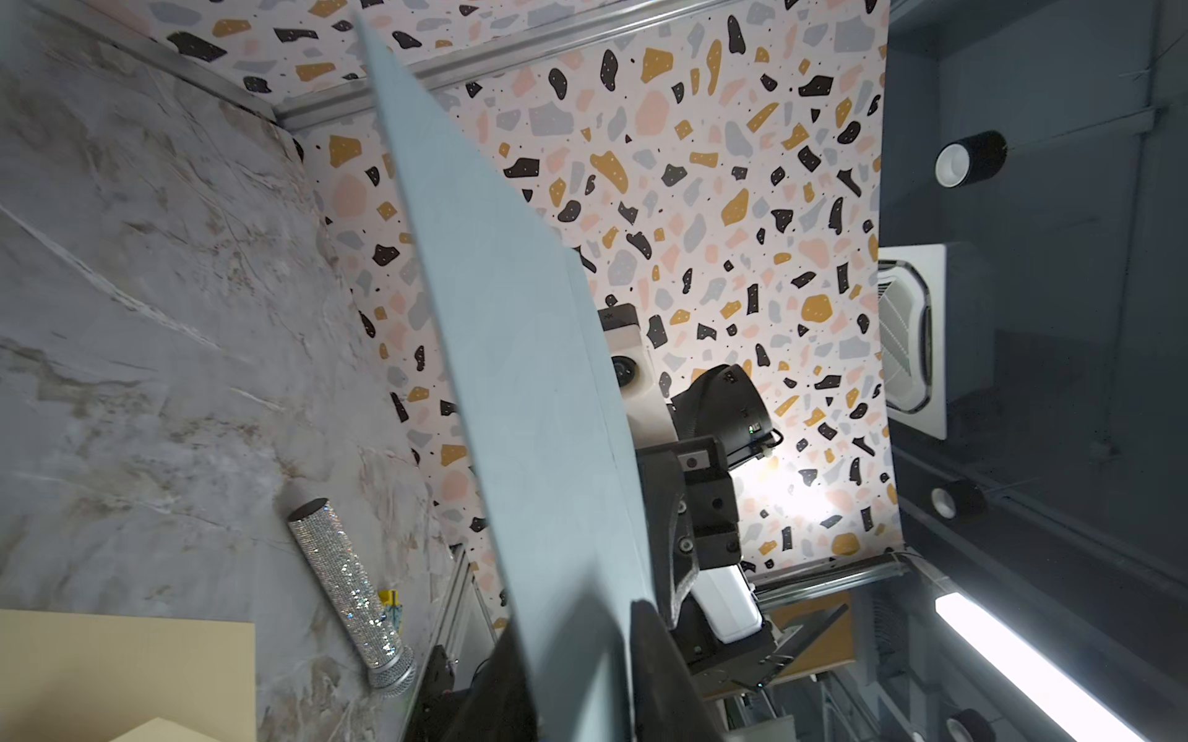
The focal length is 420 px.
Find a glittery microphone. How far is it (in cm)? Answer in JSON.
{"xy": [315, 527], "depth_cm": 40.9}
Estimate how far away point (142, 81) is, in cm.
36.6
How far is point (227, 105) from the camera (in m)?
0.46
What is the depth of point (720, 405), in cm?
30.5
